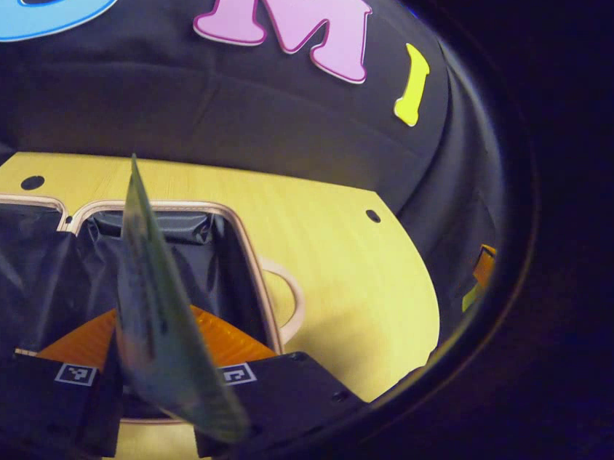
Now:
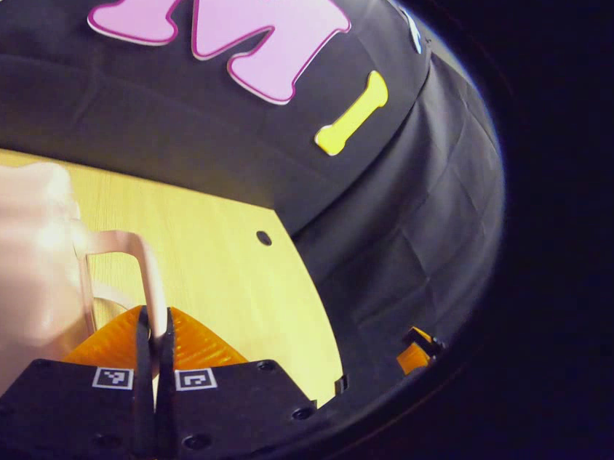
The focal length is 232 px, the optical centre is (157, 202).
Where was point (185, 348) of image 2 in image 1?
on the gripper
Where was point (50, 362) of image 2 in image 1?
on the gripper
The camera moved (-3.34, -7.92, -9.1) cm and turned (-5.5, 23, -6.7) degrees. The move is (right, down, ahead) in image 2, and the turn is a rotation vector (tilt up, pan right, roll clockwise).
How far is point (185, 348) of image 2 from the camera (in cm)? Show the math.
Same point in image 1: it moves with the camera, so can't triangulate
Estimated depth: about 8.5 cm
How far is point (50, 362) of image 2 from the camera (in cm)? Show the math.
Same point in image 1: it moves with the camera, so can't triangulate
Estimated depth: about 6.0 cm
